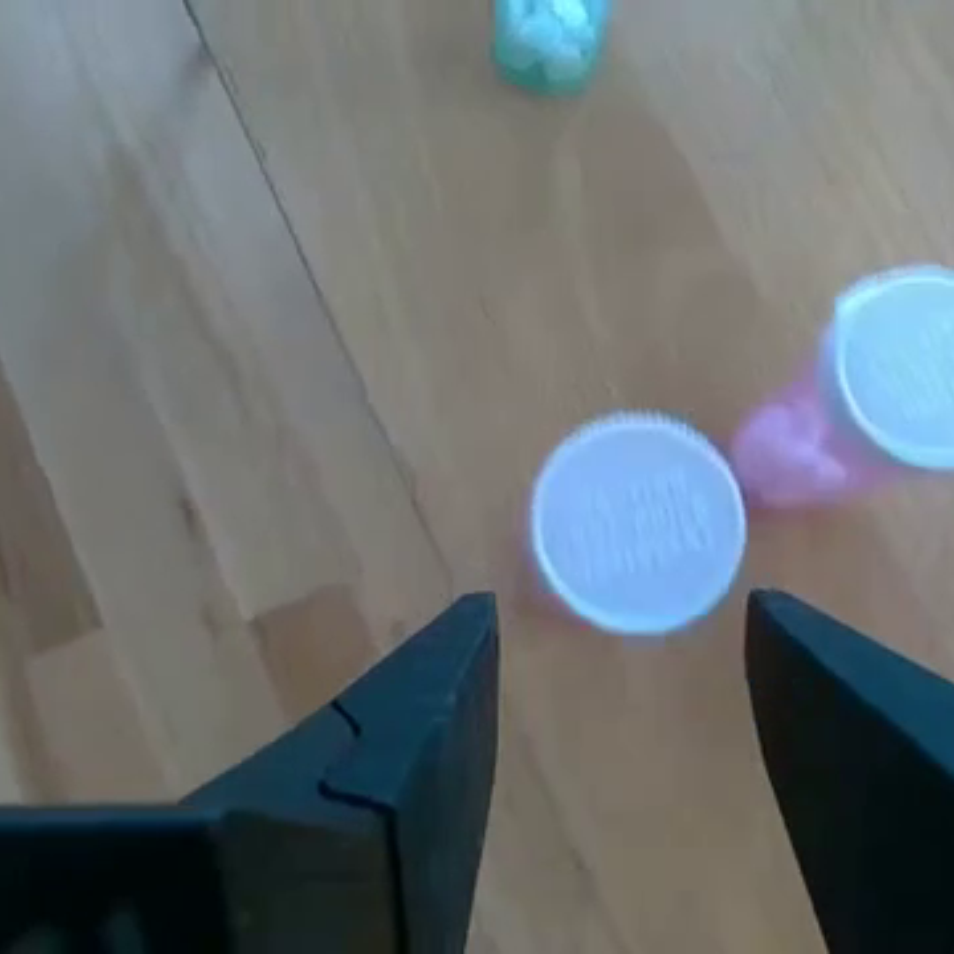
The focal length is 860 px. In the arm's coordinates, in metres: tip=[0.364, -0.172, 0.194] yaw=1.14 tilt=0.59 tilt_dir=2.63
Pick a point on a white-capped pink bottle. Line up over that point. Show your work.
White-capped pink bottle: at (637, 520)
Going straight down, the gripper lands at: (637, 624)
Gap right in the image ≈ 0.000 m
Gap up in the image ≈ 0.013 m
Image right, in the arm's axes = (cos(yaw), sin(yaw)) = (cos(1.14), sin(1.14)) = (0.418, 0.909)
Image up, in the arm's axes = (-sin(yaw), cos(yaw)) = (-0.909, 0.418)
Move = gap right · image right + gap up · image up = 0.000 · (0.418, 0.909) + 0.013 · (-0.909, 0.418) = (-0.012, 0.005) m
Goal = tip + move = (0.364, -0.172) + (-0.012, 0.005) = (0.352, -0.167) m
Length of the move = √((-0.012)² + 0.005²) = 0.013 m
Lined up already (within 0.02 m)? 0.013 < 0.02, so yes
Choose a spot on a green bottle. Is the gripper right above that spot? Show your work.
Green bottle: at (544, 41)
Going straight down, the gripper lands at: (637, 624)
Gap right in the image ≈ -0.011 m
Gap up in the image ≈ 0.117 m
Image right, in the arm's axes = (cos(yaw), sin(yaw)) = (cos(1.14), sin(1.14)) = (0.418, 0.909)
Image up, in the arm's axes = (-sin(yaw), cos(yaw)) = (-0.909, 0.418)
Move = gap right · image right + gap up · image up = -0.011 · (0.418, 0.909) + 0.117 · (-0.909, 0.418) = (-0.111, 0.039) m
Goal = tip + move = (0.364, -0.172) + (-0.111, 0.039) = (0.253, -0.133) m
Length of the move = √((-0.111)² + 0.039²) = 0.118 m
Lined up (within 0.02 m)? 0.118 ≥ 0.02, so no
